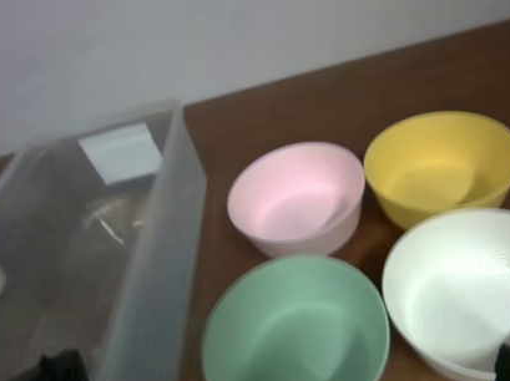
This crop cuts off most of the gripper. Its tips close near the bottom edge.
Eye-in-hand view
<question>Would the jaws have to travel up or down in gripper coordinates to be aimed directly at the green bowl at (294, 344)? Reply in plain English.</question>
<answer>In the gripper frame, the vertical direction toward the green bowl at (294, 344) is down.</answer>
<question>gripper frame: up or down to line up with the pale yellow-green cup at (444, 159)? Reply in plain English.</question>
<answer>To aim directly at the pale yellow-green cup at (444, 159), the end effector must shift, in its own frame, down.</answer>
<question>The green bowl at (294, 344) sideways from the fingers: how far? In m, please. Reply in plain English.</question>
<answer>It's 0.009 m right.</answer>
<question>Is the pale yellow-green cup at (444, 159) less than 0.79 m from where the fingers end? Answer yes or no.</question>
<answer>yes</answer>
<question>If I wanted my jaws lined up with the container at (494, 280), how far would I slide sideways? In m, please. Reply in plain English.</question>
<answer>0.150 m right, approximately.</answer>
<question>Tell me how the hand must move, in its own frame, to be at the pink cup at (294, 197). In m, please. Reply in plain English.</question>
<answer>Using the gripper's own axes, the move from the fingertips to the pink cup at (294, 197) is 0.011 m right, 0.073 m down and 0.306 m forward.</answer>
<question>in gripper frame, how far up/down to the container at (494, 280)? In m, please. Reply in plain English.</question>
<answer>The gripper's vertical error to the container at (494, 280), expressed in its own frame, is 0.086 m down.</answer>
